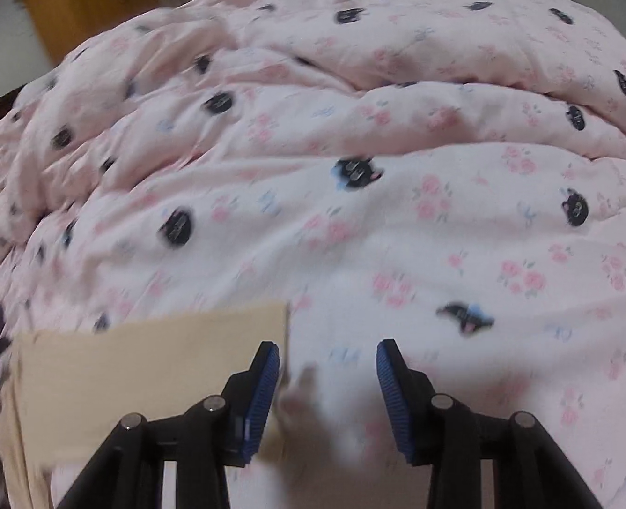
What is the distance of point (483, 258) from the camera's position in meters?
0.160

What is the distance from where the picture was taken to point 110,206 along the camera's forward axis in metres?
0.211

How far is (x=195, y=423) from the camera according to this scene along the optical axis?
2.54 inches

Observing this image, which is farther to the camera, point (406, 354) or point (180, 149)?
point (180, 149)

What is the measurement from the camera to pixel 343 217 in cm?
17.2

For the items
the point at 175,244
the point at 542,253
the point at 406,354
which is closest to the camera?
the point at 406,354

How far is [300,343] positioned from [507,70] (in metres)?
0.276

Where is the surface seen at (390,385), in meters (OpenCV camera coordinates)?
(0.027, 0.047, 0.093)

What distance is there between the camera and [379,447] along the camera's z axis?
12.0 cm

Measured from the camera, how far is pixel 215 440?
6.1 cm

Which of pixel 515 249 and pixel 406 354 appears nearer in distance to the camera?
pixel 406 354

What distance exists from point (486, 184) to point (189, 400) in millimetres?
235

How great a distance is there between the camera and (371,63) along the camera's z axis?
8.27 inches

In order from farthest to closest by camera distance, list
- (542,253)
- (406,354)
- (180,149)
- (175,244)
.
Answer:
(180,149), (175,244), (542,253), (406,354)

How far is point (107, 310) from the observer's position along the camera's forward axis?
8.29 inches

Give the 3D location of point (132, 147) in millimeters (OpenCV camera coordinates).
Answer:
(-187, -112, 239)

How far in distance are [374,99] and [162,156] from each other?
0.668 ft

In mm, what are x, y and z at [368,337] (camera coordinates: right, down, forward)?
(30, 45, 151)

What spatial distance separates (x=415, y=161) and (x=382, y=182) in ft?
0.097

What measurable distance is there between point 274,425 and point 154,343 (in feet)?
0.342

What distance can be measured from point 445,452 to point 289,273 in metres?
0.142

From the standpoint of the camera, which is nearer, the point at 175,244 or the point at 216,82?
the point at 175,244

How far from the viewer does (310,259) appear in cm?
17.9
